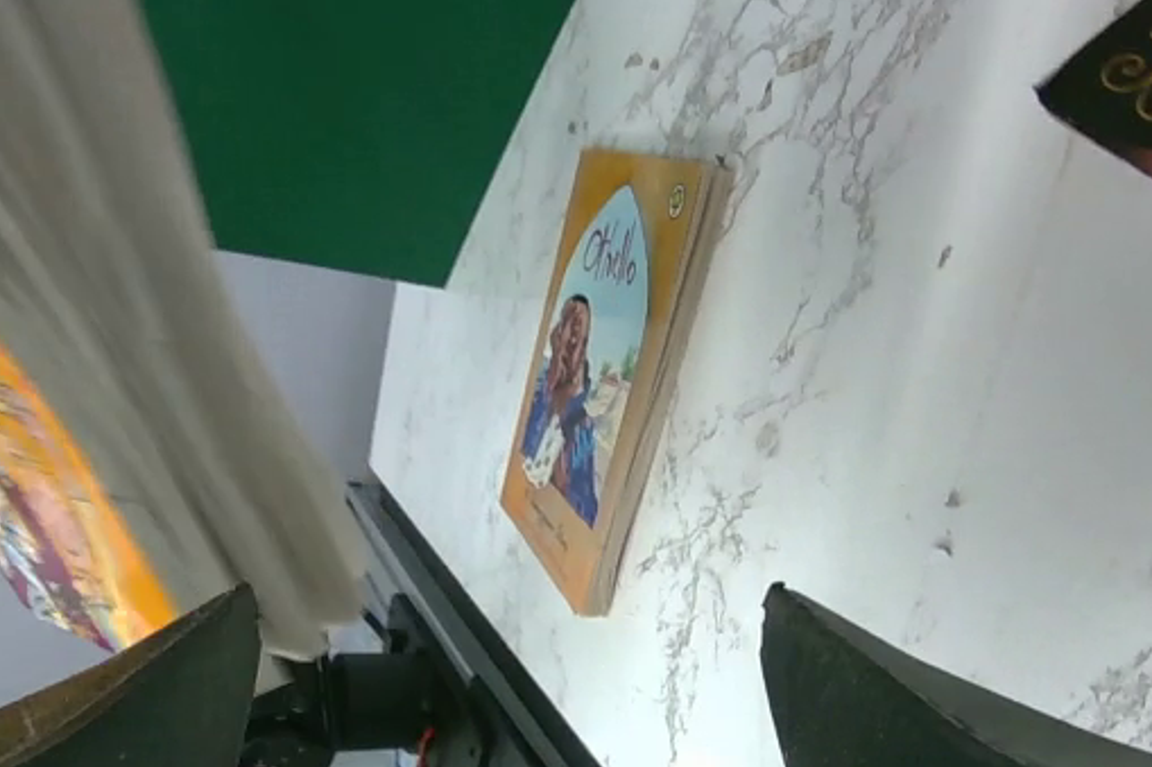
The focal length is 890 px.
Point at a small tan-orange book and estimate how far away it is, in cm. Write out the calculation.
Position in the image: (643, 213)
Edges: (550, 571), (658, 157)
Apparent span = √((658 - 550)² + (571 - 157)²) = 428 px
Actual span ≈ 19.5 cm
Depth = focal length · actual span / apparent span = 890 · 19.5 / 428 = 40.5 cm
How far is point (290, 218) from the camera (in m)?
0.561
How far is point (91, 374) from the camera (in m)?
0.134
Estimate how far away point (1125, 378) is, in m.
0.201
